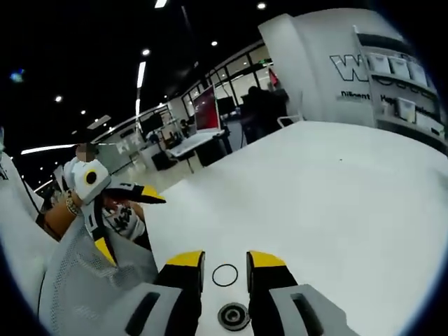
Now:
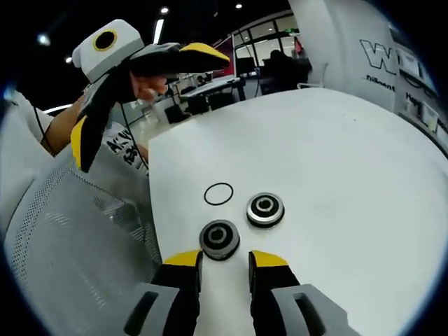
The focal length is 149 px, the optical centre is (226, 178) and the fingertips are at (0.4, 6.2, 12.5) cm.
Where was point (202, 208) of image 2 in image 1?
[213, 289]
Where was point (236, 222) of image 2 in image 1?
[245, 302]
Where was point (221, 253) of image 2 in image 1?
[237, 328]
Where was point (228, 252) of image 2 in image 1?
[241, 326]
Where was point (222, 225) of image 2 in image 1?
[235, 307]
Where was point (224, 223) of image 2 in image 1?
[236, 306]
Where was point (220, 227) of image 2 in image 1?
[234, 309]
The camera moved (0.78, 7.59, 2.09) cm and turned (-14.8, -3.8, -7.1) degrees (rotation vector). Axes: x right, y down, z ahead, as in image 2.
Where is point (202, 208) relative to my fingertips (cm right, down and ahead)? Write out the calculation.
Match in image 1: (213, 289)
Lens distortion: too large to triangulate
Depth ~ 20.1 cm
Right of the camera = (x - centre x) * depth / focal length = (202 - 226) * 20.1 / 149 = -3.2 cm
Down from the camera = (y - centre y) * depth / focal length = (208 - 178) * 20.1 / 149 = 4.0 cm
From the fingertips = (right, down, depth) - fingertips = (-3.2, 4.0, 20.1) - (0.4, 6.2, 12.5) = (-3.6, -2.2, 7.6) cm
Between the fingers? no
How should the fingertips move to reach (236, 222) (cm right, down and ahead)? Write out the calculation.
Match in image 1: (245, 302)
Lens distortion: too large to triangulate
Depth ~ 17.2 cm
Right of the camera ~ 1.3 cm
Down from the camera ~ 5.3 cm
From the fingertips = (right, down, depth) - fingertips = (1.3, 5.3, 17.2) - (0.4, 6.2, 12.5) = (0.9, -0.9, 4.7) cm
Between the fingers? no
